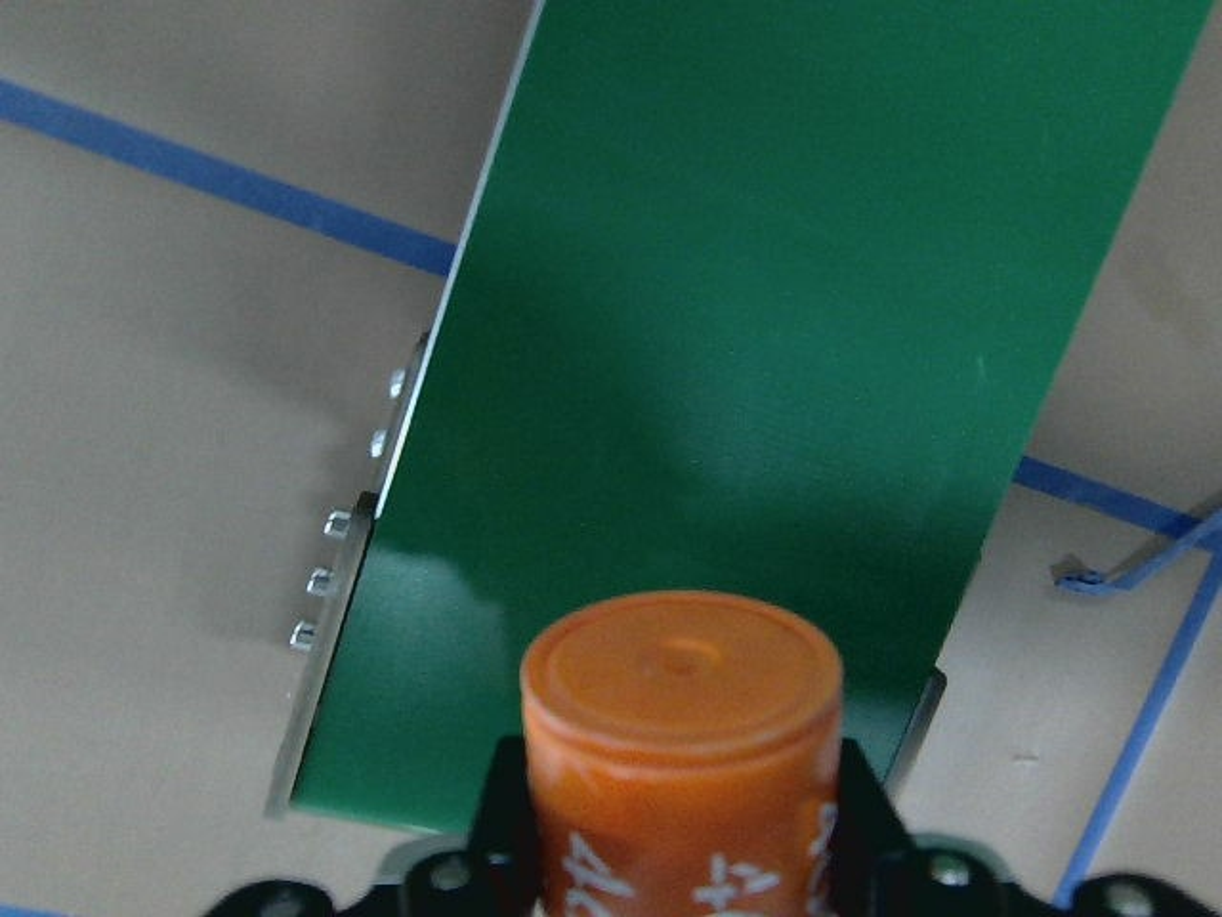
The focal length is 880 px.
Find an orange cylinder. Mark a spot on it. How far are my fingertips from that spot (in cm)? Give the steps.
Where the fingertips would meet: at (684, 779), depth ≈ 16.0 cm
Orange cylinder: at (682, 765), depth ≈ 12.1 cm
Forward = object depth - fingertip depth = 12.1 - 16.0 = -3.9 cm
Right of the fingertips ≈ -0.3 cm
Down from the fingertips ≈ -1.6 cm
Straight-line distance = sqrt(forward^2 + right^2 + down^2) = sqrt((-3.9)^2 + (-0.3)^2 + (-1.6)^2) = 4.2 cm
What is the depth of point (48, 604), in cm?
26.2
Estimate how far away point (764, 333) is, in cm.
20.7
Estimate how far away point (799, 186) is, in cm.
20.0
